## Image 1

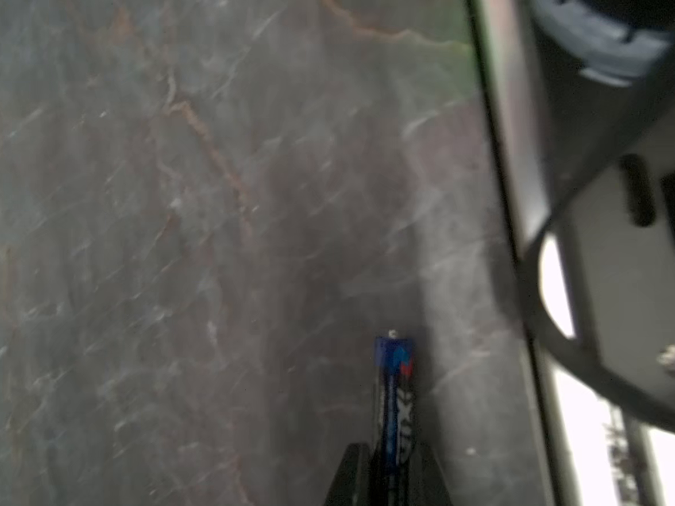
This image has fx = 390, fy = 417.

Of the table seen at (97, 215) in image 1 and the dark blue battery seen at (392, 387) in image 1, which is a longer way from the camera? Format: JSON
{"value": "table"}
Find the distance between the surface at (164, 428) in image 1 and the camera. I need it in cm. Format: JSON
{"value_cm": 13.1}
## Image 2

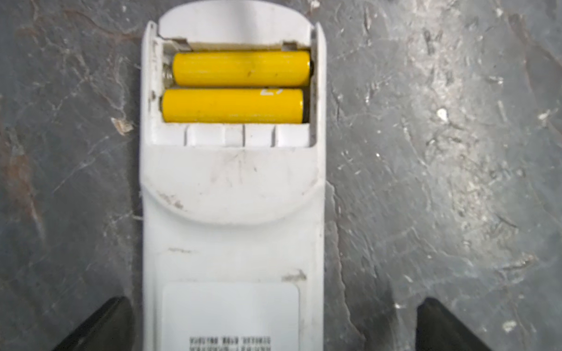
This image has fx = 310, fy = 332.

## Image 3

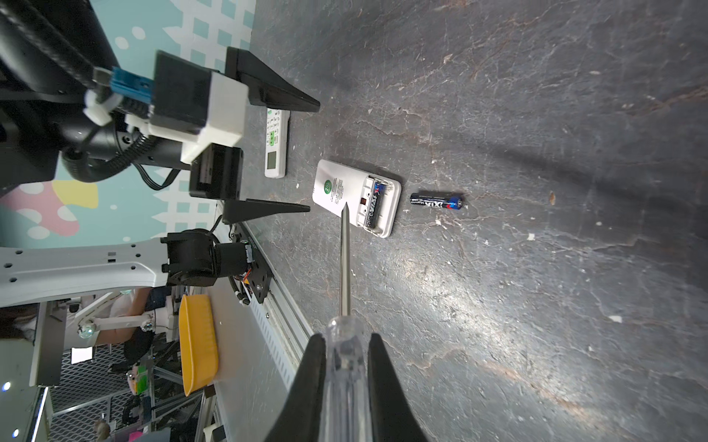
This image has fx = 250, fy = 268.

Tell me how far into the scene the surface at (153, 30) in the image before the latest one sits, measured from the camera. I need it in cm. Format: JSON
{"value_cm": 8.8}
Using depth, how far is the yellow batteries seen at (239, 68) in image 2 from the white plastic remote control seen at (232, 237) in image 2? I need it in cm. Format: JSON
{"value_cm": 4.7}
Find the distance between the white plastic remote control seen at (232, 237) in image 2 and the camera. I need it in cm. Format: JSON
{"value_cm": 9.4}
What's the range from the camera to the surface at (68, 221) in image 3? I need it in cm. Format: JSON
{"value_cm": 56.7}
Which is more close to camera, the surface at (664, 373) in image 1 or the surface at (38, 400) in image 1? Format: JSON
{"value": "surface at (664, 373) in image 1"}
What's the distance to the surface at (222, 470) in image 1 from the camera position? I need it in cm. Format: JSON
{"value_cm": 12.1}
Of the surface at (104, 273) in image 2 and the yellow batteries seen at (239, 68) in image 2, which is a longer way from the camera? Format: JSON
{"value": "surface at (104, 273) in image 2"}
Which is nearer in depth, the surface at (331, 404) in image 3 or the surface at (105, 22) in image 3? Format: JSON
{"value": "surface at (331, 404) in image 3"}
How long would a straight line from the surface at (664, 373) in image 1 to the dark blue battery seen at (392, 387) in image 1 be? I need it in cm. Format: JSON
{"value_cm": 6.1}
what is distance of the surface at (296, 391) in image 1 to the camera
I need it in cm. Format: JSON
{"value_cm": 11.4}
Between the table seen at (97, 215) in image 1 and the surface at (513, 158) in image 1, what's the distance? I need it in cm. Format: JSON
{"value_cm": 14.6}
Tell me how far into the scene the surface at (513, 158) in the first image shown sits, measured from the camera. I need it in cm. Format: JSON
{"value_cm": 9.7}
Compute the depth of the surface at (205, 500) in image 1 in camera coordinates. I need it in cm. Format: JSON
{"value_cm": 12.2}
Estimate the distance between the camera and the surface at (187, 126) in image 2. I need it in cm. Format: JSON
{"value_cm": 9.1}
